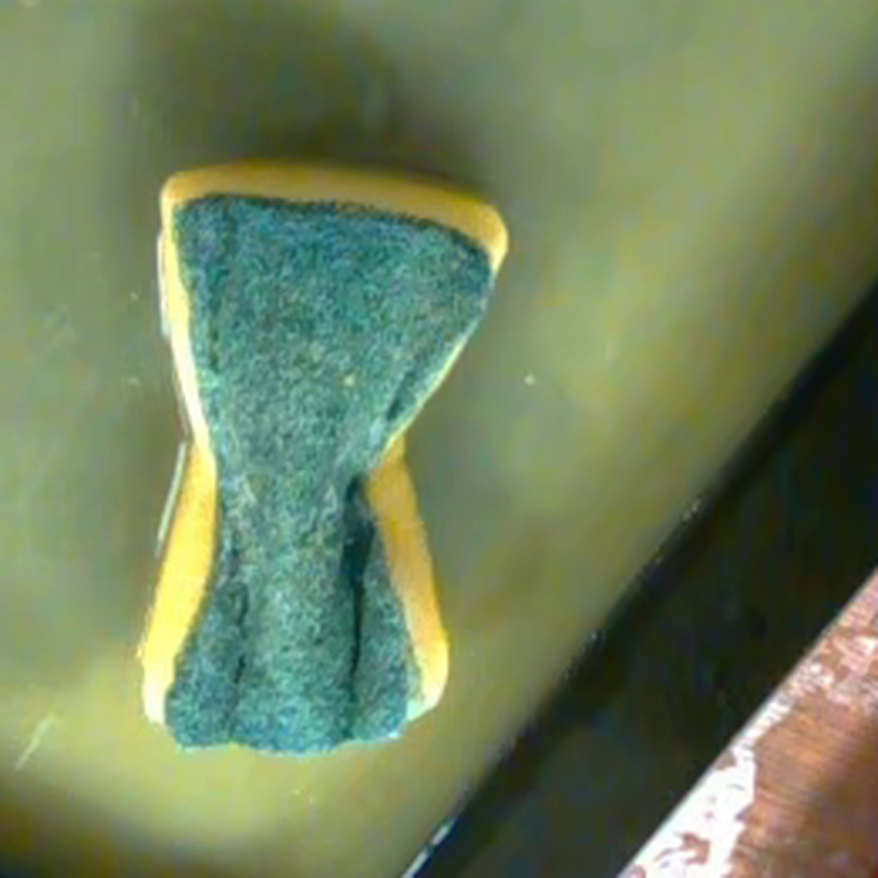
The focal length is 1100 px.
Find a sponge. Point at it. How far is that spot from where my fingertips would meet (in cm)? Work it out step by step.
Where the fingertips would meet: at (382, 709), depth: about 9.5 cm
Sponge: at (327, 264), depth: about 16.2 cm
Ahead = object depth - fingertip depth = 16.2 - 9.5 = 6.7 cm
Right of the fingertips: about -0.9 cm
Down from the fingertips: about -4.2 cm
Straight-line distance = sqrt(ahead^2 + right^2 + down^2) = sqrt(6.7^2 + (-0.9)^2 + (-4.2)^2) = 8.0 cm
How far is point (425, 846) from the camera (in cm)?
21.9
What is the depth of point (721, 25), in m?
0.18
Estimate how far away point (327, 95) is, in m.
0.18
